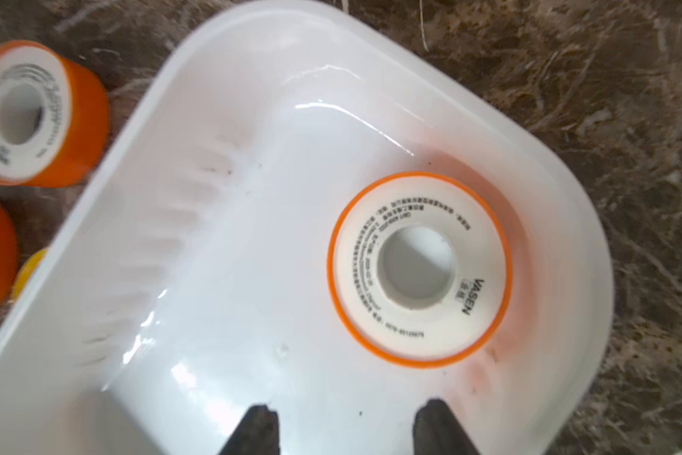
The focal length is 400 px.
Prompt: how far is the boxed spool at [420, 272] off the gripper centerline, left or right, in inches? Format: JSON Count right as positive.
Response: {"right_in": 1.2}

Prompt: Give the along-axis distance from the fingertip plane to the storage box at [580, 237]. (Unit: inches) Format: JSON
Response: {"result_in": 1.4}

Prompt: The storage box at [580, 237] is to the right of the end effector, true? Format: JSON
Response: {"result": true}

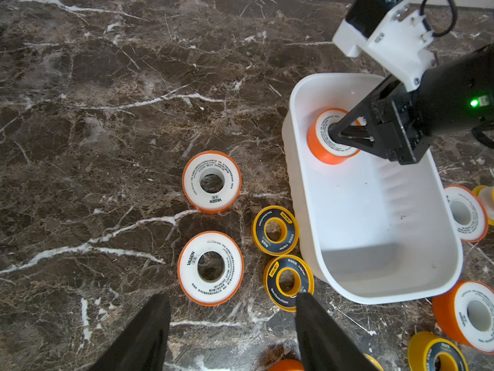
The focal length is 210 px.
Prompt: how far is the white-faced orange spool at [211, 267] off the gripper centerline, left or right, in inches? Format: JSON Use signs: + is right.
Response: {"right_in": -0.9}

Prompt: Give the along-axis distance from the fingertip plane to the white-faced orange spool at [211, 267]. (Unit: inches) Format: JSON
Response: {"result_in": 4.6}

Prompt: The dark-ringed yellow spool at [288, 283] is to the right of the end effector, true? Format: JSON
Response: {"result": true}

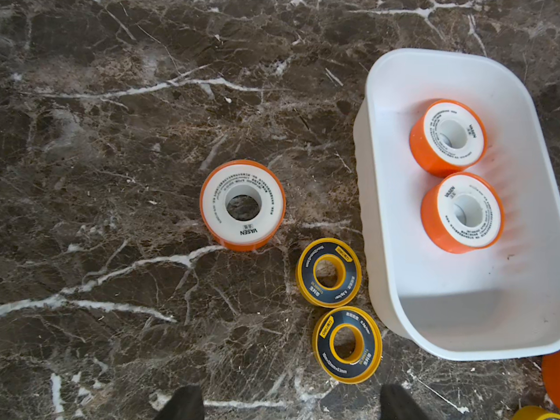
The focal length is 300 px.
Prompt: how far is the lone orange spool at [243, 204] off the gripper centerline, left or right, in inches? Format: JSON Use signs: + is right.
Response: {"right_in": -1.7}

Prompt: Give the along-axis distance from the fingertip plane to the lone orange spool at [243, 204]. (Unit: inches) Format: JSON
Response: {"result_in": 7.6}

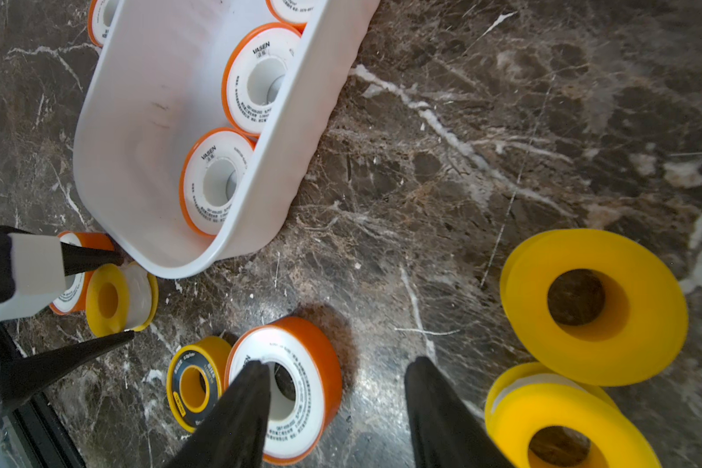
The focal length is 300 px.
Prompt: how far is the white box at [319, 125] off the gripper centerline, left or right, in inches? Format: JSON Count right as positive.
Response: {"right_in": -0.5}

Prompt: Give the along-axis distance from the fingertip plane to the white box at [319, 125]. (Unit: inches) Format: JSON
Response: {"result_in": 5.0}

